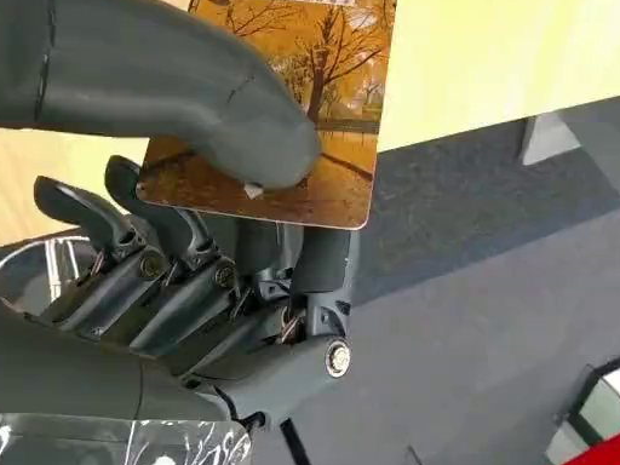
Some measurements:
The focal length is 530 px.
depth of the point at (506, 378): 254.4 centimeters
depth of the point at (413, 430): 247.6 centimeters
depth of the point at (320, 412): 202.7 centimeters
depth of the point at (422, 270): 171.5 centimeters
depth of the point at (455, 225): 164.0 centimeters
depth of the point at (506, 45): 29.4 centimeters
